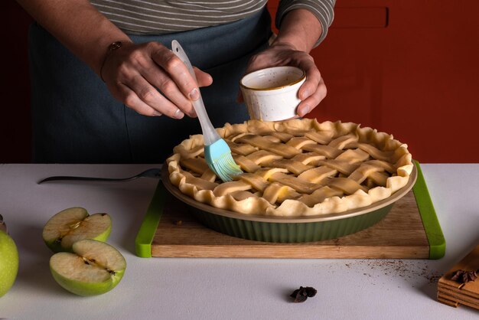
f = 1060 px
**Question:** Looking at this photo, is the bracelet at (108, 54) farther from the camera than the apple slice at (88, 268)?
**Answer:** yes

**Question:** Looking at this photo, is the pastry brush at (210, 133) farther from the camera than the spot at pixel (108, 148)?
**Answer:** no

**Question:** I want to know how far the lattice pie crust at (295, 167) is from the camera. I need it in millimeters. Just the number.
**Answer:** 1230

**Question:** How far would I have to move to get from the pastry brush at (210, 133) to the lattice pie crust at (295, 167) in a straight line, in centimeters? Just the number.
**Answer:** 10.8

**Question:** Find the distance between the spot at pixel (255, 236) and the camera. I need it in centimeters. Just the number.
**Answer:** 115.8

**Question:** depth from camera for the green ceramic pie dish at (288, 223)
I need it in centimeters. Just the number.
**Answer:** 113.2

